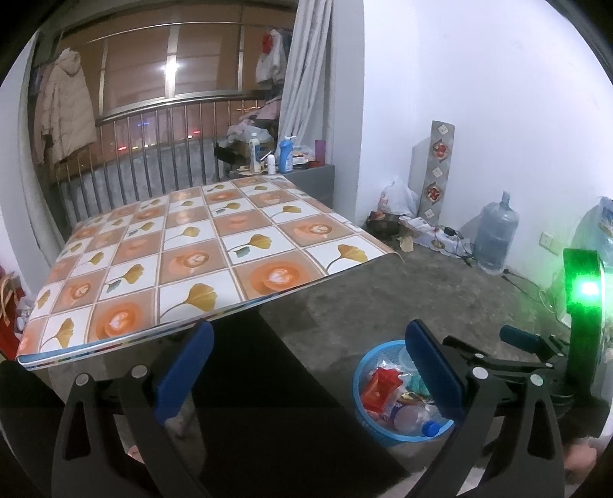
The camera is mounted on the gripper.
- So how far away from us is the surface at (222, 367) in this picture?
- Approximately 234 mm.
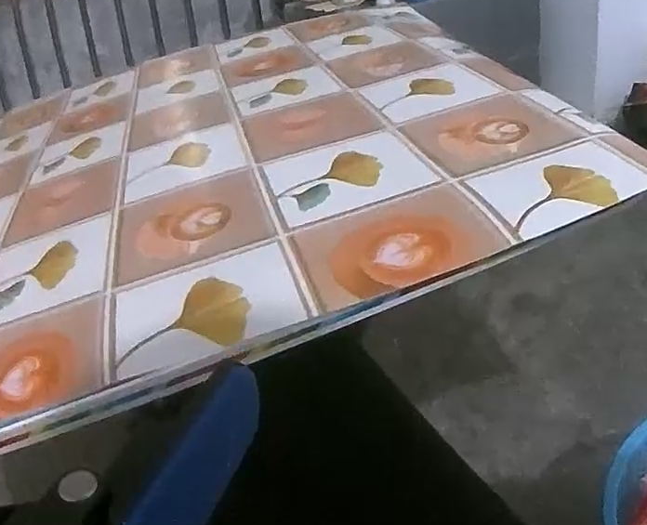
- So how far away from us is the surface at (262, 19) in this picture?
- Approximately 2363 mm.
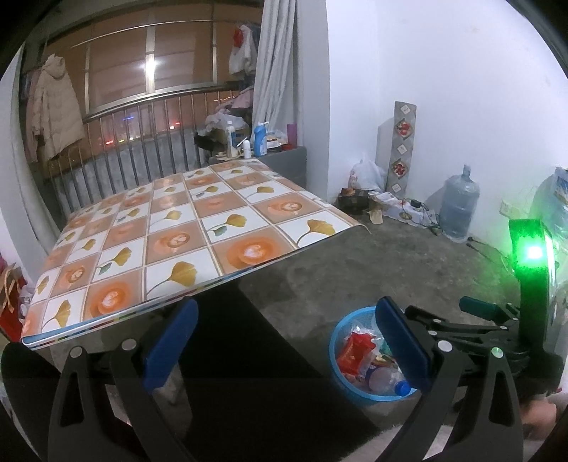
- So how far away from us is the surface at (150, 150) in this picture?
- Approximately 1902 mm.
